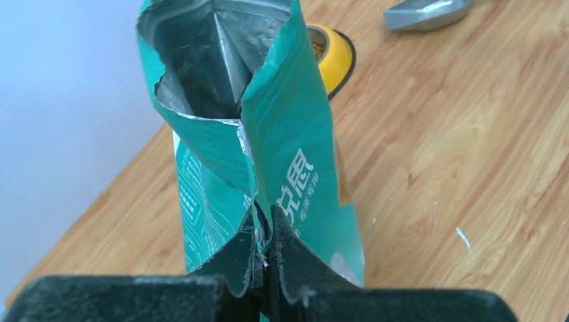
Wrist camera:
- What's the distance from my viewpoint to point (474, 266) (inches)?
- Roughly 15.4 in.
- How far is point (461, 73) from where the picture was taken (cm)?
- Roughly 53.3 cm.
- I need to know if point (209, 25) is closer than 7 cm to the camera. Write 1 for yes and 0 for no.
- 0
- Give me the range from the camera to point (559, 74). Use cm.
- Roughly 47.6 cm.
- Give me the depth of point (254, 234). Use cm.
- Roughly 10.7 cm.
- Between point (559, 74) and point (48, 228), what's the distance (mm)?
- Roughly 883 mm.
